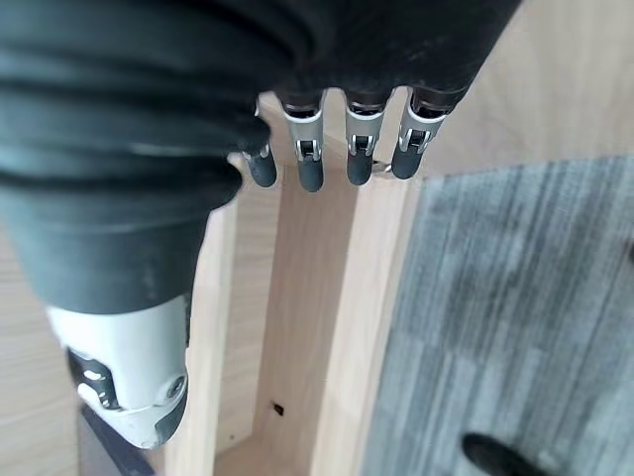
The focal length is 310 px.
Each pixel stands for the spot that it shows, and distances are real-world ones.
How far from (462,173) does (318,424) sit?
663 mm

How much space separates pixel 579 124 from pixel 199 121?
420 millimetres

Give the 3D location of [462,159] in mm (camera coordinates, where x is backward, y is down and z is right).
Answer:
(-509, -154, 262)

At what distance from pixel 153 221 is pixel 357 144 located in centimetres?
12.6

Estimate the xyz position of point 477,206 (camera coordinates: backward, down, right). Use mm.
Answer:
(-593, -88, 335)

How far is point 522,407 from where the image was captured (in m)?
0.552

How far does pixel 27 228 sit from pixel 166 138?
25 mm

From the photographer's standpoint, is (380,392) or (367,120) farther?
(380,392)

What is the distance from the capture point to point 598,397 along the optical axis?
481 millimetres

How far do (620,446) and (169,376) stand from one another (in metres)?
0.708

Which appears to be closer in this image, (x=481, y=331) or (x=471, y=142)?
(x=471, y=142)

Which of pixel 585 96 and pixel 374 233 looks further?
pixel 374 233

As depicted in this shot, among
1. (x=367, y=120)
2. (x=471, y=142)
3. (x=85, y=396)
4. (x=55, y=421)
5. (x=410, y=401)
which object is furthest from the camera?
(x=410, y=401)

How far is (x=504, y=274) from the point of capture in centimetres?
56.7

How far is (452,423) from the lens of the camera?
24.92 inches

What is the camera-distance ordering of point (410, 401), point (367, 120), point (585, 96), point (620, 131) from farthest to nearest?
point (410, 401) > point (620, 131) > point (585, 96) > point (367, 120)

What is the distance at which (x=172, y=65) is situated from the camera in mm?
42

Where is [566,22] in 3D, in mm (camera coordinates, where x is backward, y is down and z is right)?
(-174, -133, 152)

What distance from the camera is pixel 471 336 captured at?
1.996 ft

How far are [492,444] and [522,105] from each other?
0.598 m

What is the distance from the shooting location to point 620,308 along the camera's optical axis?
462mm

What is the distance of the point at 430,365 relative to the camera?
2.170 feet

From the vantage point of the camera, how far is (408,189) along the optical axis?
627 mm
